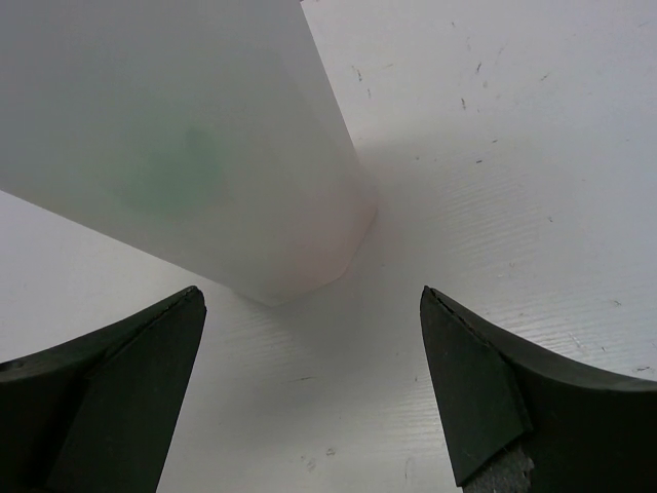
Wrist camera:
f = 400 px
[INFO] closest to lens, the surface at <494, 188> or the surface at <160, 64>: the surface at <160, 64>
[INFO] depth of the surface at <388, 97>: 39 cm
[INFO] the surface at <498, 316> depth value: 25 cm
